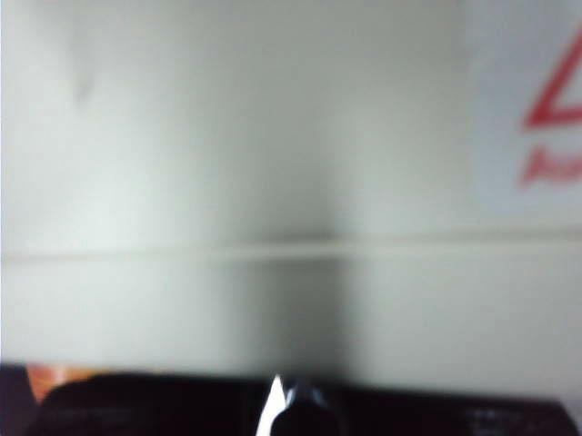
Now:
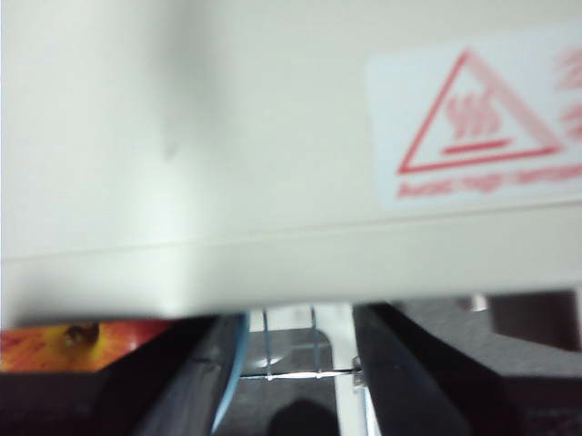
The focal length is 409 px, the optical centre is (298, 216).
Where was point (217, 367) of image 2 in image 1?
on the gripper
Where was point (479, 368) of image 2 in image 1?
on the gripper
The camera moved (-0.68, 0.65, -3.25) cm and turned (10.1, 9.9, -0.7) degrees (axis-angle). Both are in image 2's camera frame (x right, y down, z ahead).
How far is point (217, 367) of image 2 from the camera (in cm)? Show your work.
In image 1: it moves with the camera, so can't triangulate
Estimated depth ~ 10.7 cm
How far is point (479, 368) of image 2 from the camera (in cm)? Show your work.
In image 1: it moves with the camera, so can't triangulate
Estimated depth ~ 8.2 cm
